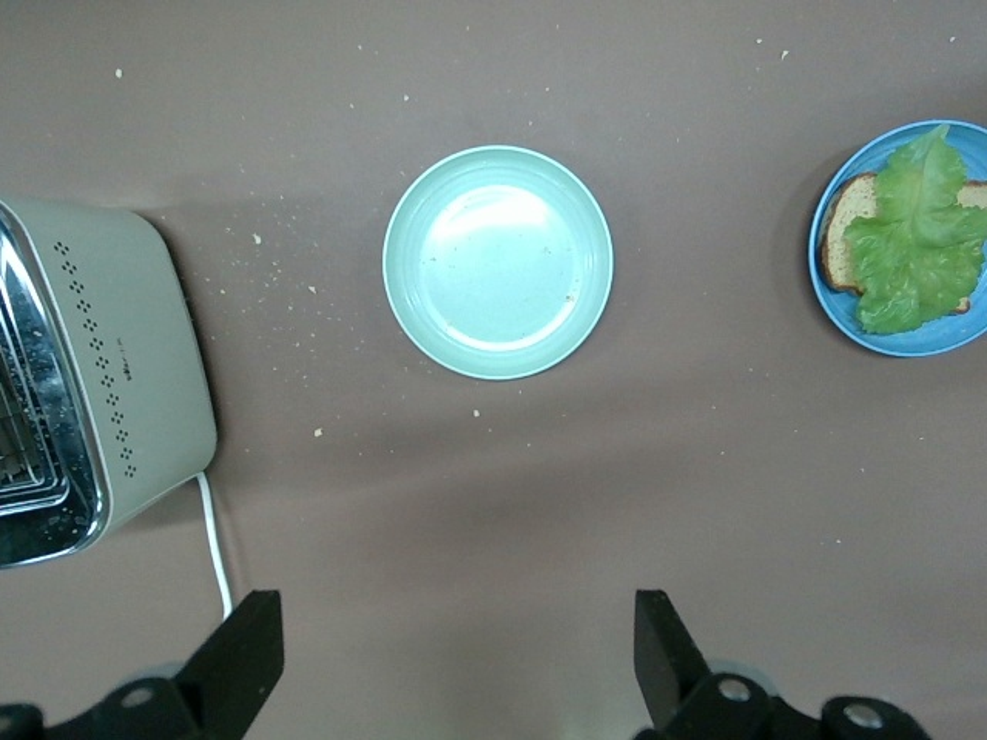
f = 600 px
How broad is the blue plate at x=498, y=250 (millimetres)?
198 mm.
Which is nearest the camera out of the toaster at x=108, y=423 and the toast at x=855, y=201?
The toaster.
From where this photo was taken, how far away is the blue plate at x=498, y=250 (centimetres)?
53.0 cm.
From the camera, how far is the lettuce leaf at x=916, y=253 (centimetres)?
49.5 cm.
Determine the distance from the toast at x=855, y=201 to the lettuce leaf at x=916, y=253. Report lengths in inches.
2.6 in.
